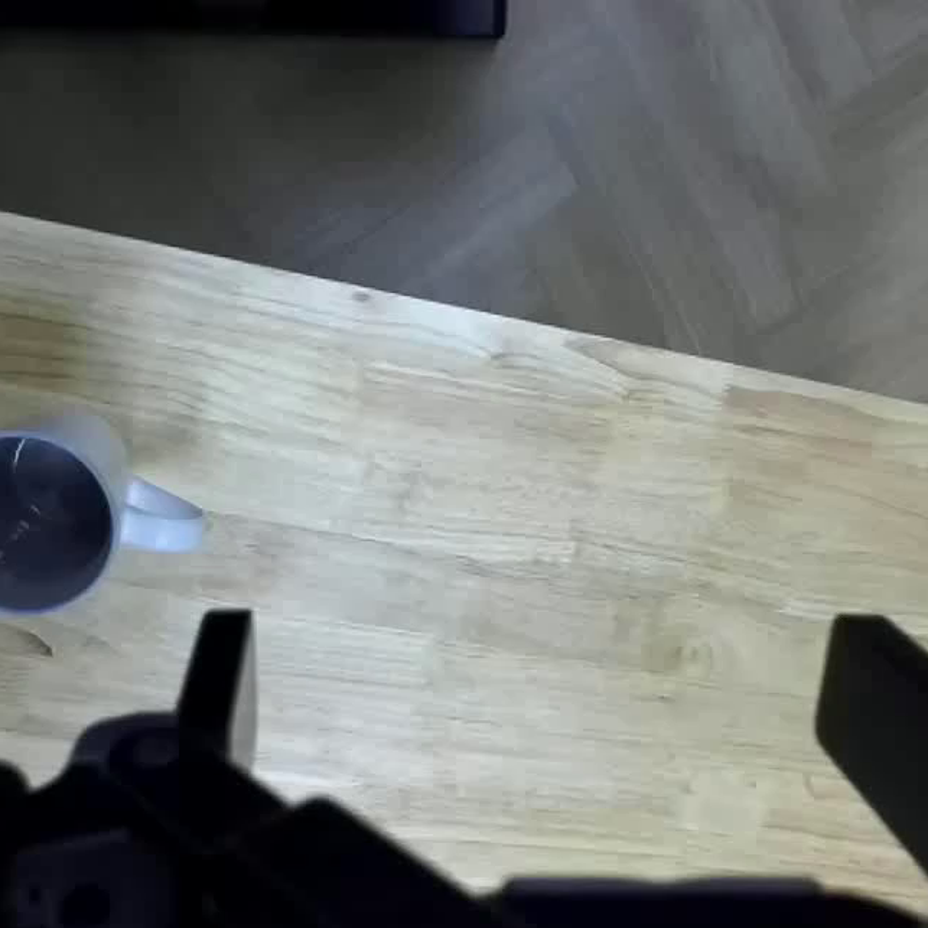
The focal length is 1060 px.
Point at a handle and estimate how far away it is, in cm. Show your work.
Location: (163, 521)
Edges: (125, 512), (204, 522)
Apparent size = √((204 − 125)² + (522 − 512)²) = 80 px
Actual size ≈ 3.7 cm
Distance from the camera = focal length × actual size ÷ apparent size = 1060 × 3.7 ÷ 80 = 49.0 cm
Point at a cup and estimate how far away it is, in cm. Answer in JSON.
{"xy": [35, 502], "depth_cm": 57.9}
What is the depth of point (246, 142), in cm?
120.3
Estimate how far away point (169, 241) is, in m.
1.221
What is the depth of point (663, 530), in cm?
62.4
